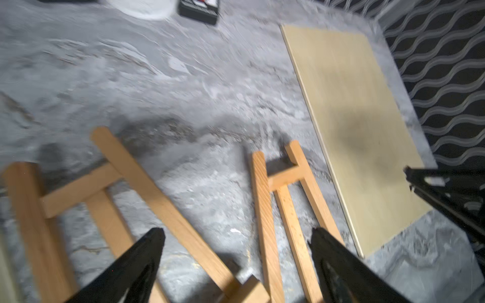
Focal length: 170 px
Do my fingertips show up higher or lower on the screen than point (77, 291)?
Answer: higher
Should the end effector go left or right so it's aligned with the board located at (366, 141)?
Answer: right
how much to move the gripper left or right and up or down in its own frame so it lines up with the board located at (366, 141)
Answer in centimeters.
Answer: 28cm to the right; 8cm down
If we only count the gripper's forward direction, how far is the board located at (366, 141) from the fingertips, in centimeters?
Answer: approximately 28cm
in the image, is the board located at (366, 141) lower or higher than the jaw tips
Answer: higher
